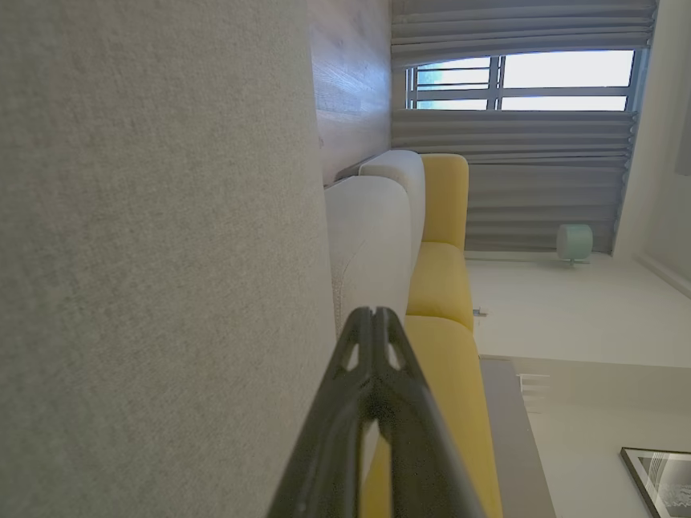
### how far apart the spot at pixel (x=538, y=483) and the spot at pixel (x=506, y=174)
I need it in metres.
2.87m

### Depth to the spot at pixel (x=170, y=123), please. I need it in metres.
0.16m

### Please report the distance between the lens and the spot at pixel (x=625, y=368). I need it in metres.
1.82m

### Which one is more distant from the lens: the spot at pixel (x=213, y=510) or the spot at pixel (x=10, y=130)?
the spot at pixel (x=213, y=510)

